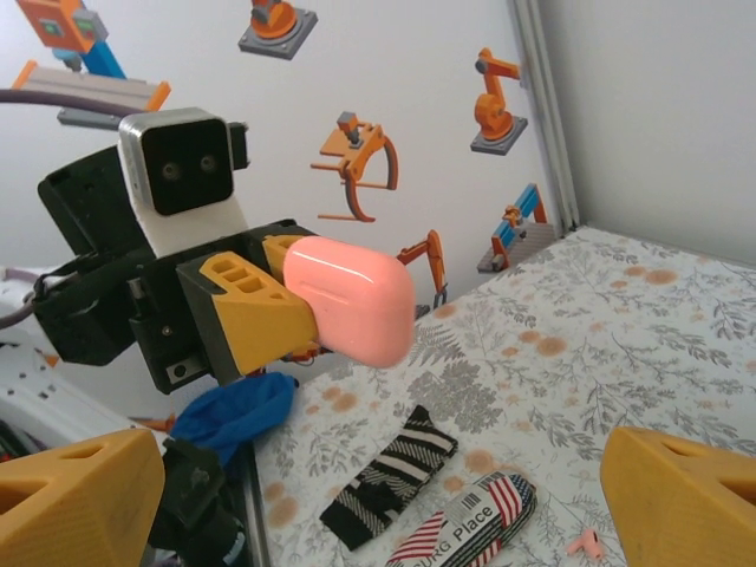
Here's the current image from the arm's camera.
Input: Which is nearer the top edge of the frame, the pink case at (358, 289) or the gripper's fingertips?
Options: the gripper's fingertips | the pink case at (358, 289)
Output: the pink case at (358, 289)
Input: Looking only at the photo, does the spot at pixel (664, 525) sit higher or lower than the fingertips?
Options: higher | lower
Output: lower
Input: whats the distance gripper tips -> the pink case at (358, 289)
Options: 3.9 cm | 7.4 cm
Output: 7.4 cm
